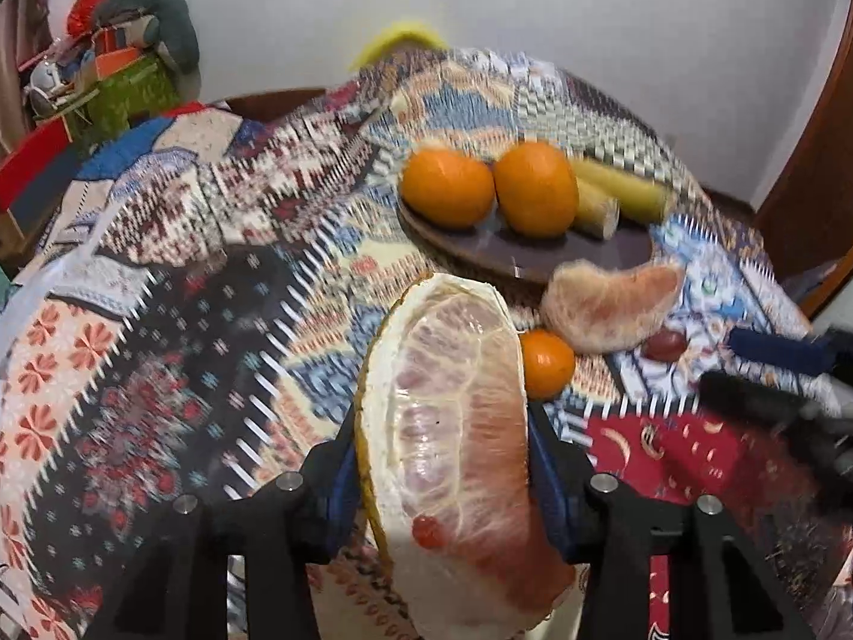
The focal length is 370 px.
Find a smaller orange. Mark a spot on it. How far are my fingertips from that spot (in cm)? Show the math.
Where the fingertips would meet: pixel (448, 414), depth ≈ 13.1 cm
Smaller orange: pixel (549, 357), depth ≈ 15.9 cm
Forward = object depth - fingertip depth = 15.9 - 13.1 = 2.8 cm
Right of the fingertips ≈ 4.5 cm
Down from the fingertips ≈ -1.7 cm
Straight-line distance = sqrt(forward^2 + right^2 + down^2) = sqrt(2.8^2 + 4.5^2 + (-1.7)^2) = 5.6 cm
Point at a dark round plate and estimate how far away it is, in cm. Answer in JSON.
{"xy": [489, 244], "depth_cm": 23.8}
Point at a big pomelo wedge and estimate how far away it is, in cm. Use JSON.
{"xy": [442, 423], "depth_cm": 9.3}
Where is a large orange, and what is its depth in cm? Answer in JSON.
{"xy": [536, 185], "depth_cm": 21.2}
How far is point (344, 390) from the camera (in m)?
0.153
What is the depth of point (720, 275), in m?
0.260
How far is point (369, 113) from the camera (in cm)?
34.1
